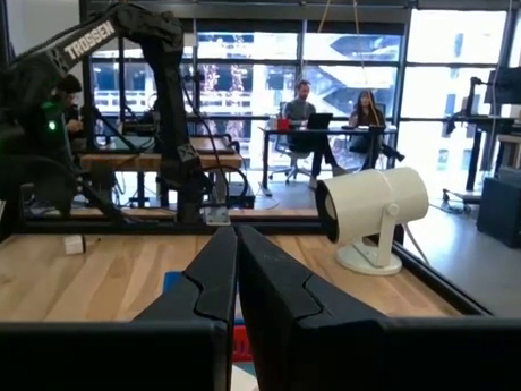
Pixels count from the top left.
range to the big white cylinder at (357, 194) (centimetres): 57.0
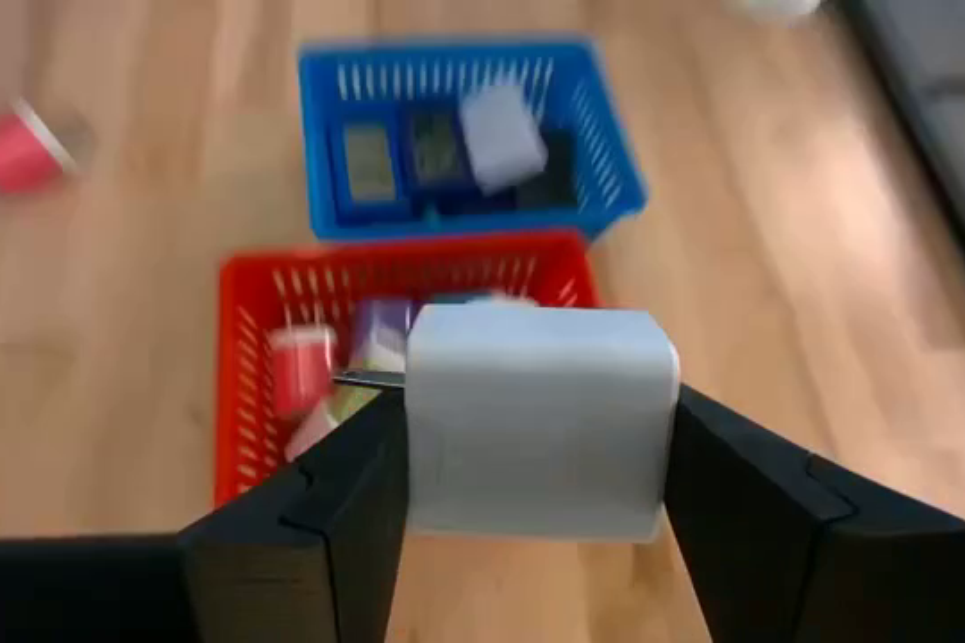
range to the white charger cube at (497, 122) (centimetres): 30.4
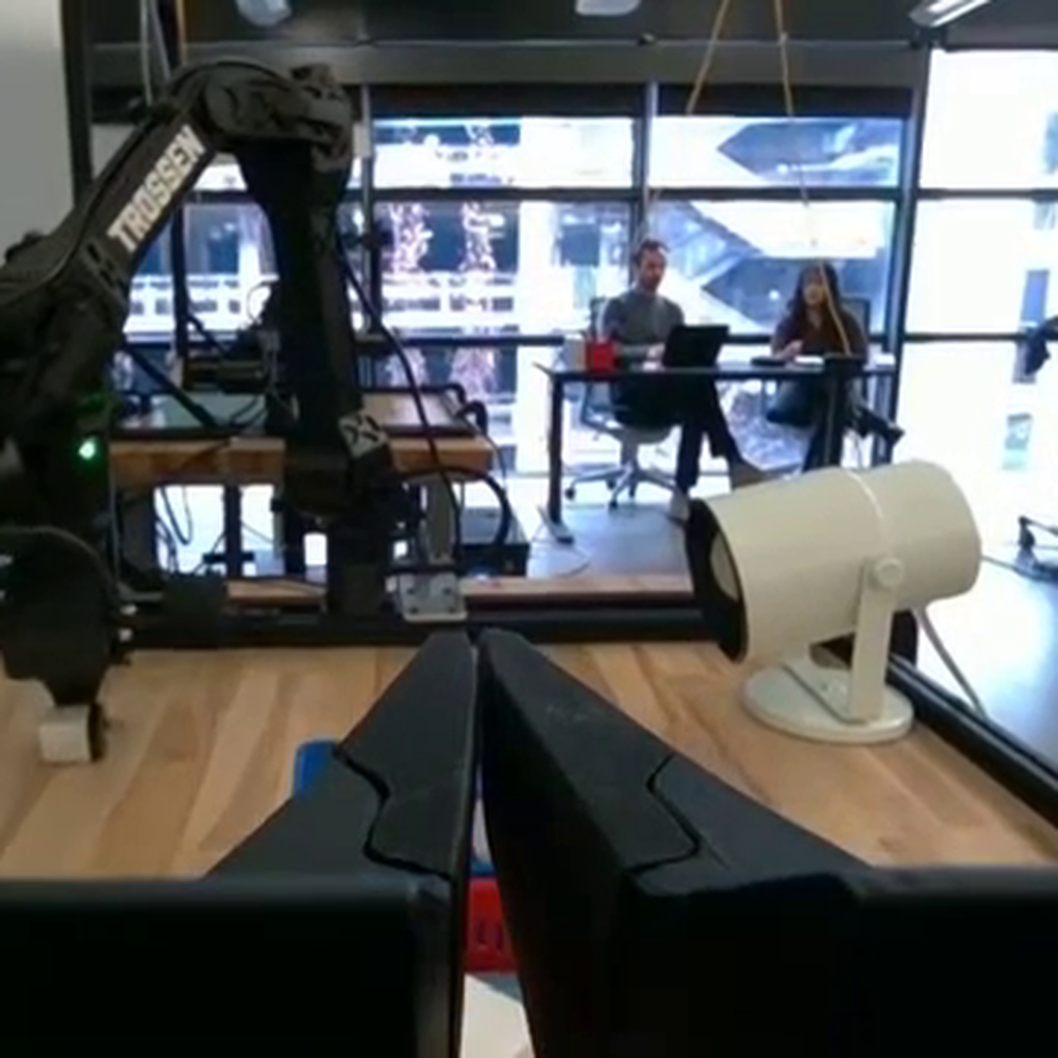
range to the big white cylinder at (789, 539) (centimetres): 56.8
